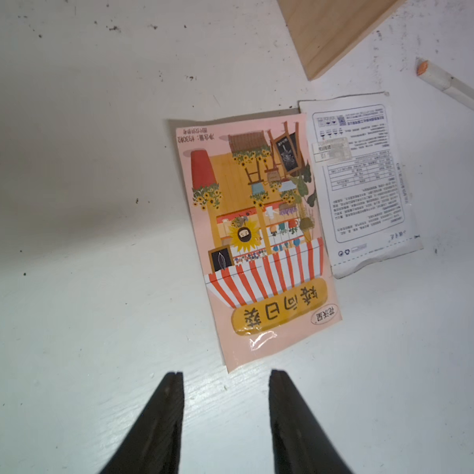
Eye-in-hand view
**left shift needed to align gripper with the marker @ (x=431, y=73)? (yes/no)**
No.

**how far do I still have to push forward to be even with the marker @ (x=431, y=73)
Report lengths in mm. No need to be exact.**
250

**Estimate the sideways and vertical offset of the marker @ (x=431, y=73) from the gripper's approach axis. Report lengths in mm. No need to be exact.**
right: 209 and up: 103

